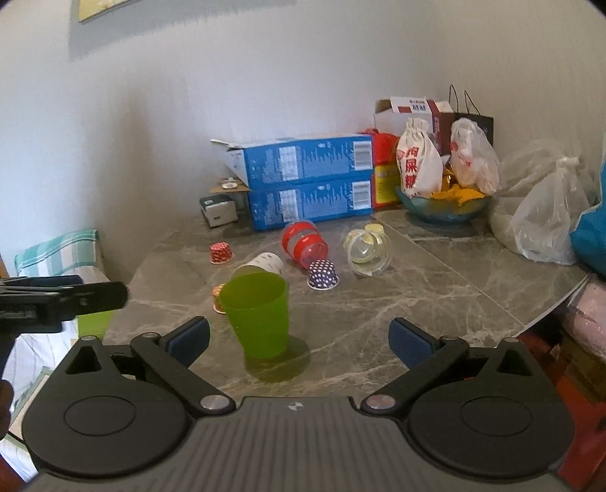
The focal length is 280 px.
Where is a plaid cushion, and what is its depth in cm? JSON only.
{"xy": [64, 253], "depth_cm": 72.3}
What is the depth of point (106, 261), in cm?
87.6
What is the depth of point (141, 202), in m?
0.834
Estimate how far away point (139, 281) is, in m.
0.528
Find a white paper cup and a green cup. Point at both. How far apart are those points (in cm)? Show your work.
White paper cup: pixel (268, 262), depth ≈ 40.9 cm
Green cup: pixel (268, 323), depth ≈ 28.4 cm
Gap across the image ≈ 6.1 cm
Depth gap = 40.9 - 28.4 = 12.5 cm
Distance = sqrt(gap across the image^2 + depth gap^2) = sqrt(6.1^2 + 12.5^2) = 13.9 cm
